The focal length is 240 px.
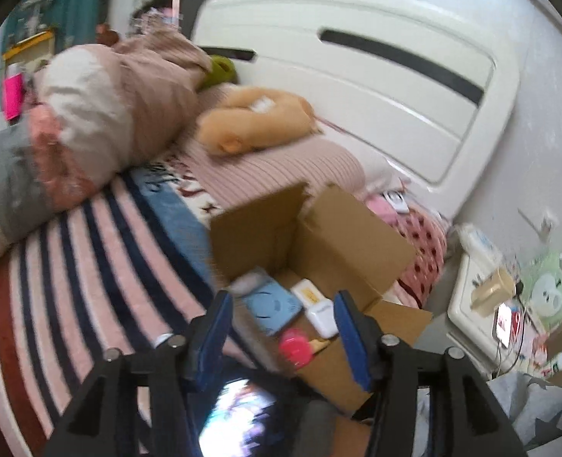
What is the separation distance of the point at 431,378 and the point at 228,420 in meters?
0.121

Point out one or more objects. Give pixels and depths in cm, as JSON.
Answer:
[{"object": "pink plastic bottle", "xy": [294, 348], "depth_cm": 20.3}, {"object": "open brown cardboard box", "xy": [325, 251], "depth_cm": 30.3}]

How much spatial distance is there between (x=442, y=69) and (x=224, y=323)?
0.697 metres

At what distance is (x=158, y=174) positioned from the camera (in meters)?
0.540

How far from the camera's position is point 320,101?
0.682 m

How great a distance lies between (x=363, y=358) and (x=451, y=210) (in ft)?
2.124

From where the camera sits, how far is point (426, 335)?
0.468 metres

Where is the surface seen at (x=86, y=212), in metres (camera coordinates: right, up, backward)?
(-0.457, 0.042, -0.410)

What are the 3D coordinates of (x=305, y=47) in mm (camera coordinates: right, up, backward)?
(81, 615, -621)

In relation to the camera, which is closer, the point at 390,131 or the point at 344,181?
the point at 344,181

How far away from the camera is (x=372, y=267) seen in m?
0.263

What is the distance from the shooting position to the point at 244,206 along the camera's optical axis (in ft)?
0.765

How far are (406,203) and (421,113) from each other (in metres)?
0.253

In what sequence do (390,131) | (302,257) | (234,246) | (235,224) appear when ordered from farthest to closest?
1. (390,131)
2. (302,257)
3. (234,246)
4. (235,224)

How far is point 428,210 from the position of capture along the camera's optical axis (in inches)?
21.78

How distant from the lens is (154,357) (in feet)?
0.201

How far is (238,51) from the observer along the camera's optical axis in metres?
0.812

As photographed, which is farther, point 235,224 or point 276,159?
point 276,159
